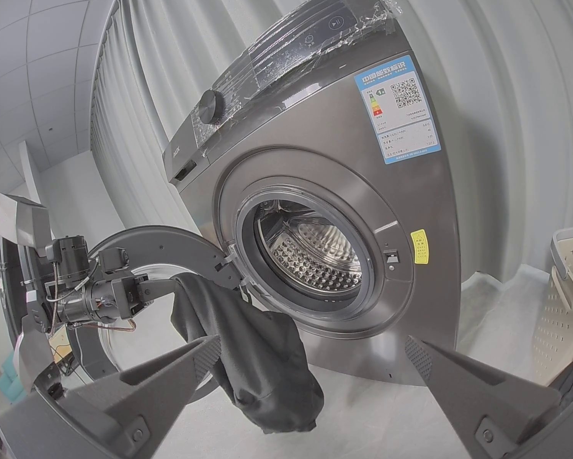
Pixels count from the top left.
1. Depth of the spot at pixel (437, 333) from the viewer?
11.0 in
2. Which is further into the scene, the spot at pixel (479, 259) or the spot at pixel (464, 84)?
the spot at pixel (479, 259)
3. How far into the scene is the spot at pixel (276, 374), counting from the camera?
9.7 in
4. Report the depth value at the spot at pixel (307, 183).
11.9 in
